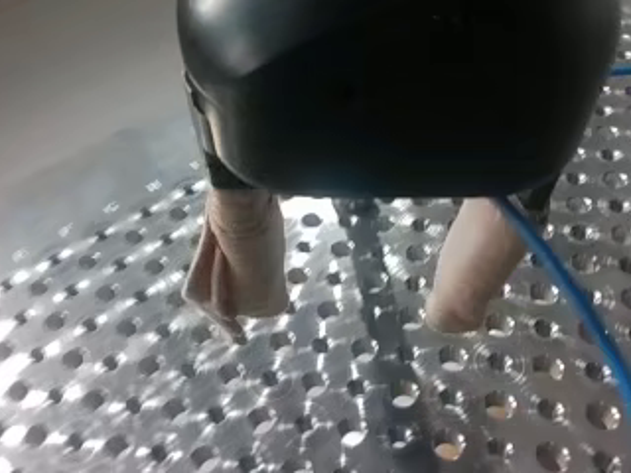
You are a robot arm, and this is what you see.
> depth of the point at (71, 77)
1.622 meters
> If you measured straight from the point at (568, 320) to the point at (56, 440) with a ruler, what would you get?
0.167 meters
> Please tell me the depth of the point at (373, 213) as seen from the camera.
0.234 meters
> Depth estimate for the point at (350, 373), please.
0.189 meters
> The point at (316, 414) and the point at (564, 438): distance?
0.072 meters
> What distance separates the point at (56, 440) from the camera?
0.188 meters
